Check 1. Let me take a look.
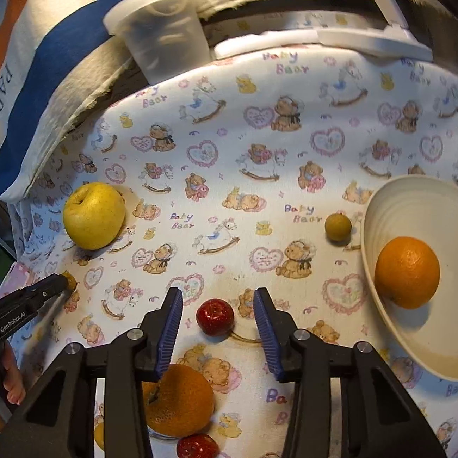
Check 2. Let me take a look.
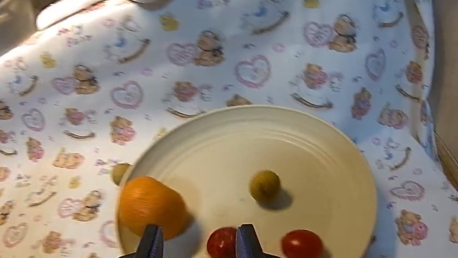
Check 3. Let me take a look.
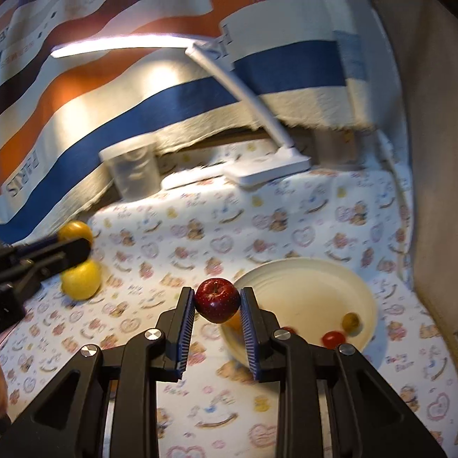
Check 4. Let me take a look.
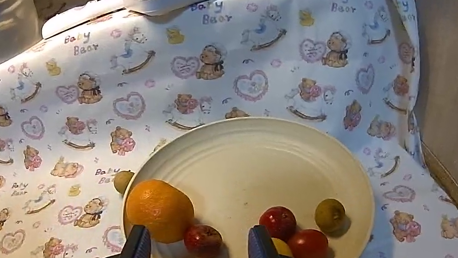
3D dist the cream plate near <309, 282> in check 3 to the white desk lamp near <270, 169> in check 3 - 0.169 m.
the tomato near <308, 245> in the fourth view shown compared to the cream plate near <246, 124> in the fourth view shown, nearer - The tomato.
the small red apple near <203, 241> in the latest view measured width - 0.026 m.
